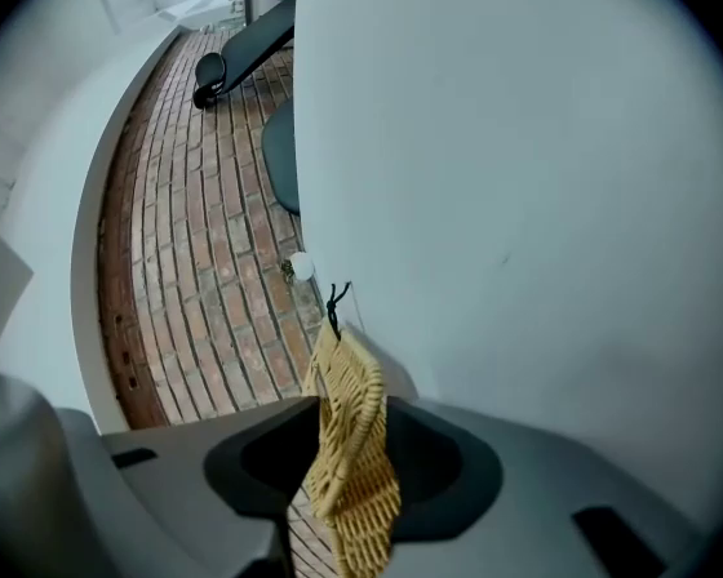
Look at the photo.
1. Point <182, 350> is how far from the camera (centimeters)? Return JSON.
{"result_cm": 37.2}
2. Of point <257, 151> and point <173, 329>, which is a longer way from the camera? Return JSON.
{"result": "point <257, 151>"}
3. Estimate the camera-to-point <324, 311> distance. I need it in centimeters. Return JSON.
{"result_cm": 47.4}
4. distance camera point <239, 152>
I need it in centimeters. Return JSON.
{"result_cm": 49.8}
